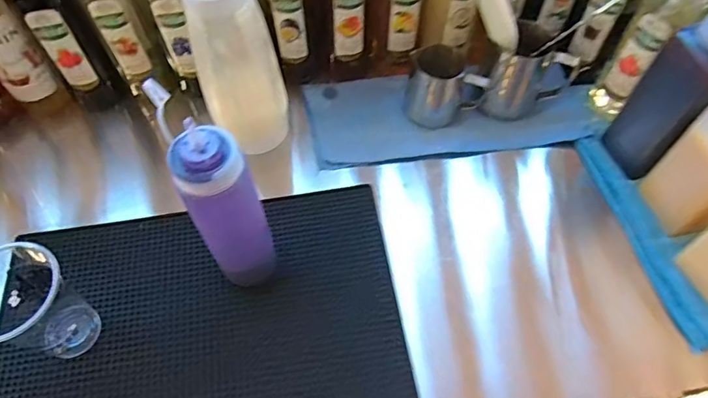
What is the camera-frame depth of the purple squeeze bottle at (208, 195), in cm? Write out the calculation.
Opposite edges: (155, 79), (232, 282)
Physical span across the view ≈ 20.2 cm
Span in pixels = sqrt((232 - 155)^2 + (282 - 79)^2) = 217 px
Focal length ≈ 490 px
Distance = focal length * physical span / span in pixels = 490 * 20.2 / 217 = 45.6 cm
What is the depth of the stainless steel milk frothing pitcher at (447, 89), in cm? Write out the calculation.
Opposite edges: (463, 56), (406, 114)
Physical span across the view ≈ 11.3 cm
Span in pixels = sqrt((463 - 406)^2 + (114 - 56)^2) = 81 px
Distance = focal length * physical span / span in pixels = 490 * 11.3 / 81 = 68.4 cm
